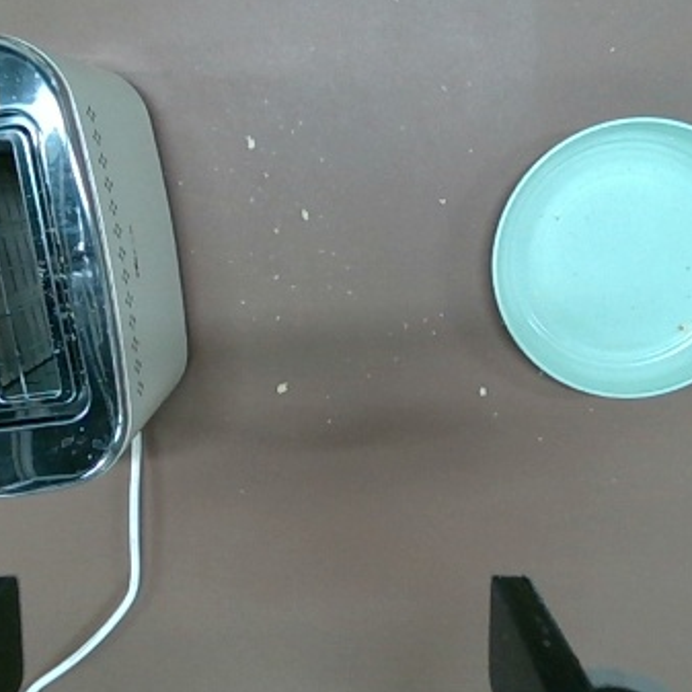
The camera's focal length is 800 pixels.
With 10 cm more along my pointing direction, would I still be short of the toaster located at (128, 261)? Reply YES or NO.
YES
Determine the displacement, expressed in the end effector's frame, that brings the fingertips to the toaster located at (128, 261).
Measured from the fingertips in the tool frame, the toaster located at (128, 261) lies 0.093 m to the left, 0.054 m up and 0.298 m forward.
